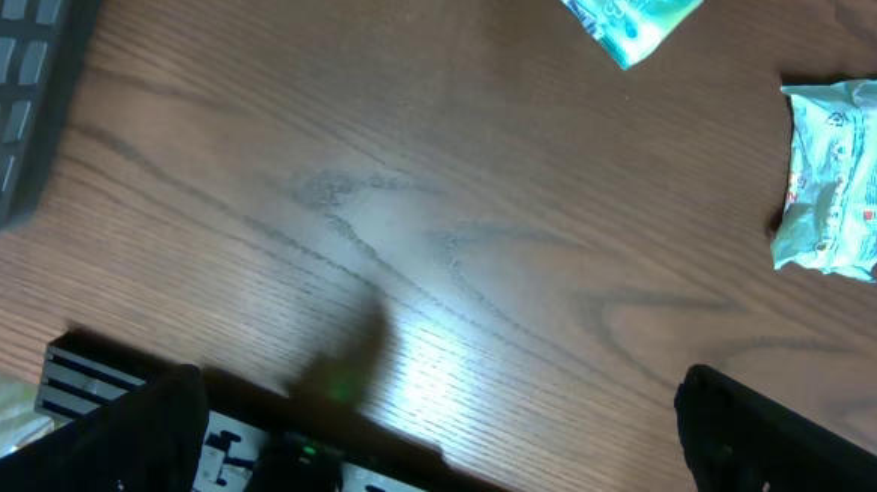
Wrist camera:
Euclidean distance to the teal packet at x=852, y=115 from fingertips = 345 mm
